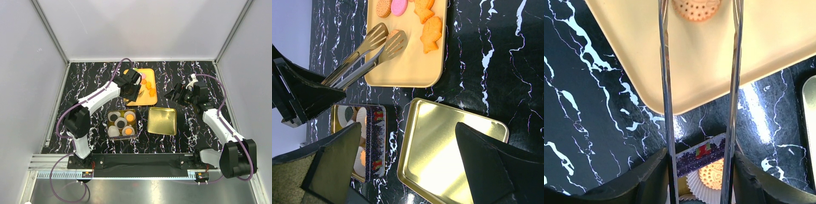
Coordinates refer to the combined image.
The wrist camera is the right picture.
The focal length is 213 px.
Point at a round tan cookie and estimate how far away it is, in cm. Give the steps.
Position in the image: (696, 6)
Edge pixels: (674, 8), (718, 8)
Size in the image = 718 - 674 = 44 px
Physical size ≈ 4.3 cm
Distance from the camera = focal length * physical size / size in the image = 213 * 4.3 / 44 = 20.8 cm
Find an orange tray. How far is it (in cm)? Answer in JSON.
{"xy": [773, 39], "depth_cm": 21.7}
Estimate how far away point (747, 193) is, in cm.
9.9
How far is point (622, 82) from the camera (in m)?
0.237
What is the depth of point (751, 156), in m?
0.269
